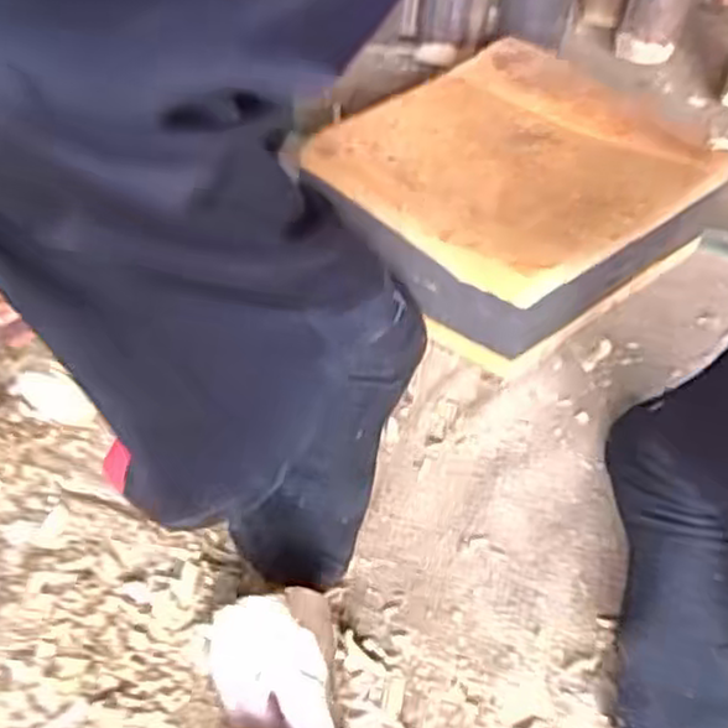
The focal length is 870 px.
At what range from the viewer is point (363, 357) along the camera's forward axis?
58.4cm

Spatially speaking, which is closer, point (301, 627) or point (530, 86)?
point (301, 627)

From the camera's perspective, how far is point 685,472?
1.773 ft

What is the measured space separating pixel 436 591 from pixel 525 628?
0.06m

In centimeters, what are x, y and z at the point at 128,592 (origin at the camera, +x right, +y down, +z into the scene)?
(-15.7, 15.0, 56.4)

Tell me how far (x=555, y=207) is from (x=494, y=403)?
5.99 inches

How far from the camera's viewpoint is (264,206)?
395mm

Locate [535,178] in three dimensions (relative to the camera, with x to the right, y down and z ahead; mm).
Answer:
(129, -143, 681)

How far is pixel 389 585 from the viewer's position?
577 mm

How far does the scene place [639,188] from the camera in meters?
0.67

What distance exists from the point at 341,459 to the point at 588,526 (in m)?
0.17

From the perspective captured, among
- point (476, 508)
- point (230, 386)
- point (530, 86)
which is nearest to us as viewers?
point (230, 386)

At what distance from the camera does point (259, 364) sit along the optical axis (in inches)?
19.76

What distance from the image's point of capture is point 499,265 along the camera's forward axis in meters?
0.63

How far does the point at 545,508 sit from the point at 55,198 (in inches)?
16.58

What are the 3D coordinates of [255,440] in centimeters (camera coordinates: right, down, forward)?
(-6.6, 4.5, 51.2)

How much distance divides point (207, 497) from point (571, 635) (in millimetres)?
246

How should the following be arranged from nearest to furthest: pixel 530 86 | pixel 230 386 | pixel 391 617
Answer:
pixel 230 386 < pixel 391 617 < pixel 530 86

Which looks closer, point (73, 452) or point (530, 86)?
point (73, 452)

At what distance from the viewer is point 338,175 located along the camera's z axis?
0.69 m

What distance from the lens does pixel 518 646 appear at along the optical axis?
1.808 feet

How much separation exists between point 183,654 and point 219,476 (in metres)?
0.13
